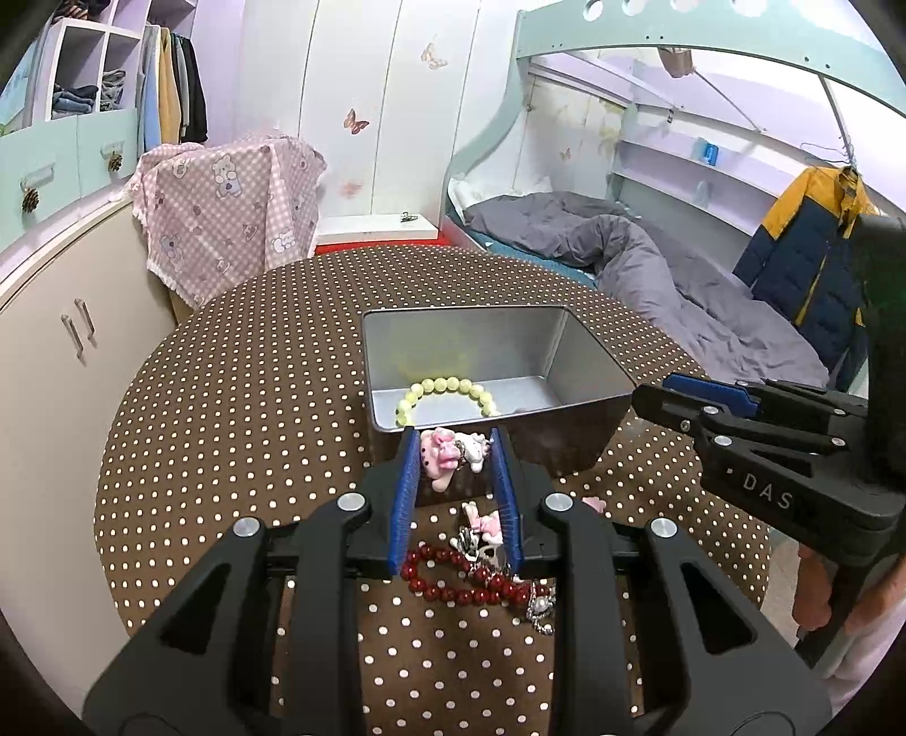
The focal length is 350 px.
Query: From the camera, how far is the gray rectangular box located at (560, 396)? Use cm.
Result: 25.0 cm
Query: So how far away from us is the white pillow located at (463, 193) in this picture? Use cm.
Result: 161.8 cm
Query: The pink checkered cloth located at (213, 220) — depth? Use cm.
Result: 79.6 cm
